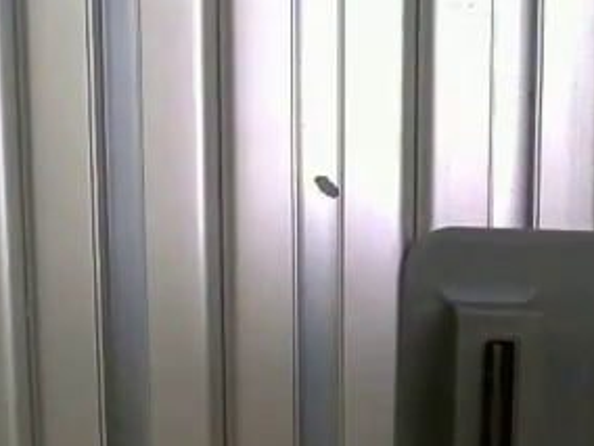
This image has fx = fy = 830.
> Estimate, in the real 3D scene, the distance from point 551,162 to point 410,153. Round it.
0.03 meters
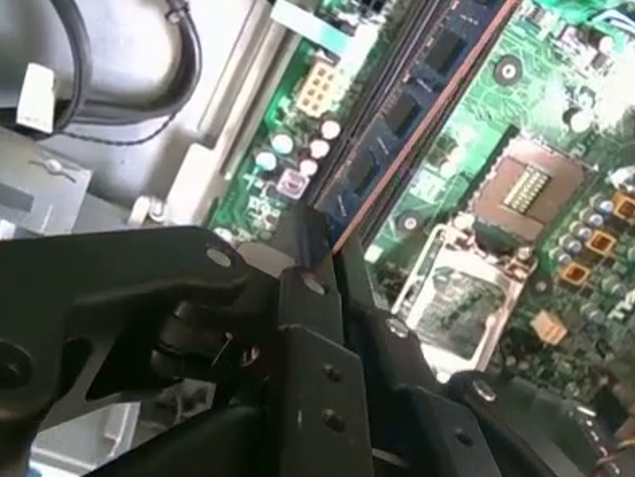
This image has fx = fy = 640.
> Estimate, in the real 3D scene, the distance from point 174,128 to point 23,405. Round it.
0.22 meters
